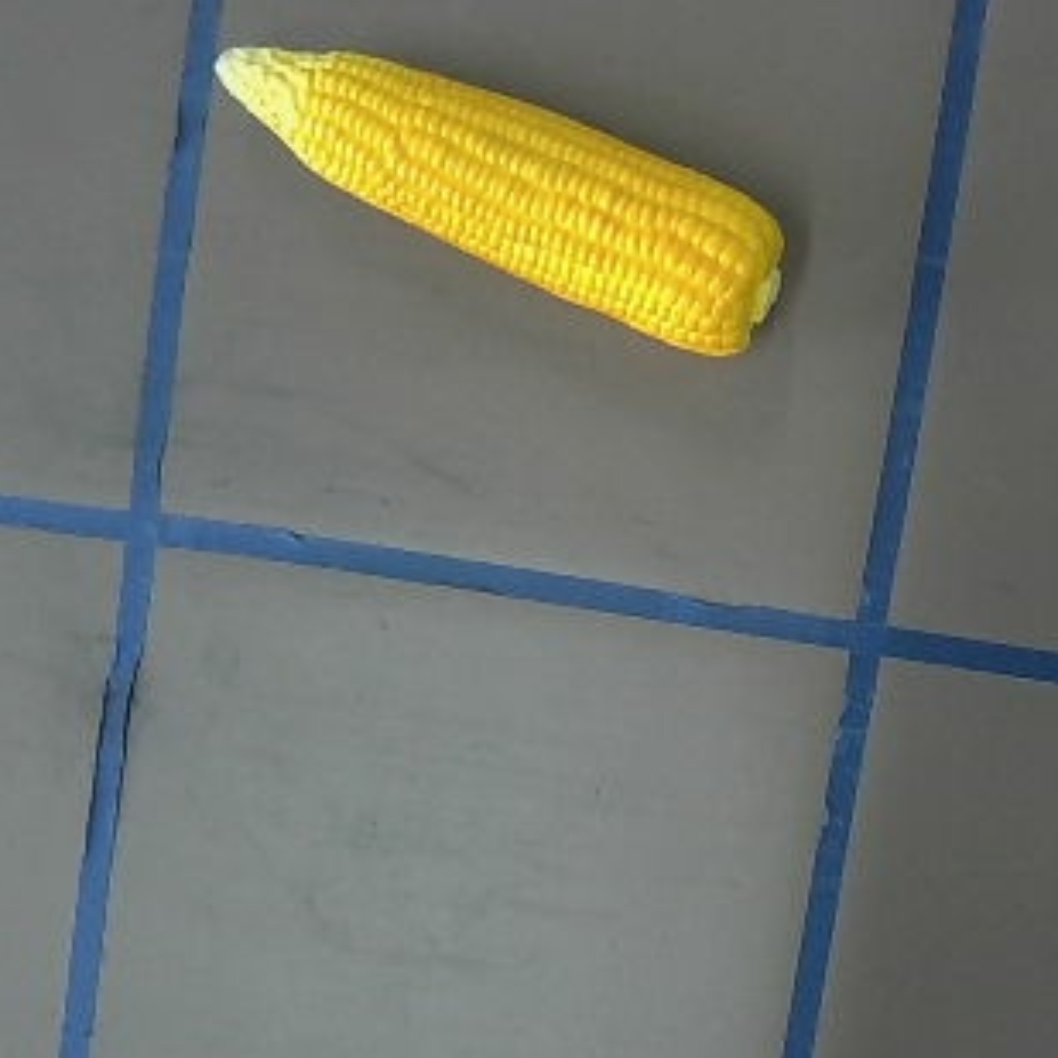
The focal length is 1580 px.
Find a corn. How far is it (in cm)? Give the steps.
Pixel: (597, 220)
Edge pixels: (219, 58), (776, 297)
Size in pixels = √((776 − 219)² + (297 − 58)²) = 606 px
Physical size ≈ 18.4 cm
Depth = focal length × physical size / size in pixels = 1580 × 18.4 / 606 = 48.0 cm
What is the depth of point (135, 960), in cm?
52.9
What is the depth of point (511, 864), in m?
0.521
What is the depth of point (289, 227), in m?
0.508
